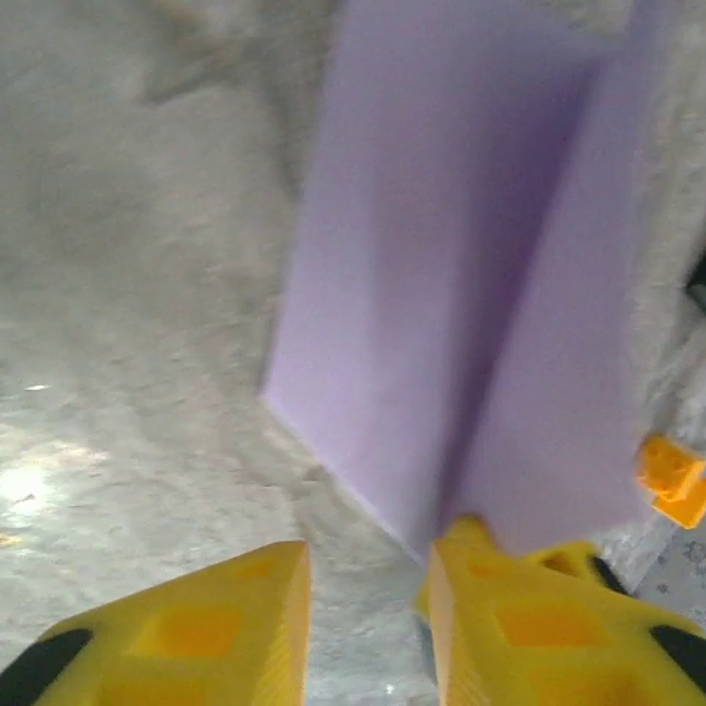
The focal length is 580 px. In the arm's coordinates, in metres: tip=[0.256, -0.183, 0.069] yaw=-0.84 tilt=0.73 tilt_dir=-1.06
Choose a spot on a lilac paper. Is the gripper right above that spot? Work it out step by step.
Lilac paper: pixel (455, 102)
Spot straight below the gripper: (200, 404)
Offset right in the picture ≈ 0.074 m
Offset up in the picture ≈ 0.054 m
Picture right, in the arm's axes = (cos(yaw), sin(yaw)) = (cos(-0.84), sin(-0.84)) = (0.667, -0.745)
Picture up, in the arm's axes = (-sin(yaw), cos(yaw)) = (0.745, 0.667)
Move = offset right × picture right + offset up × picture up = 0.074 × (0.667, -0.745) + 0.054 × (0.745, 0.667) = (0.090, -0.019) m
Goal = tip + move = (0.256, -0.183) + (0.090, -0.019) = (0.346, -0.202) m
Distance to move = √(0.090² + (-0.019)²) = 0.092 m
Lined up (within 0.02 m)? 0.092 ≥ 0.02, so no
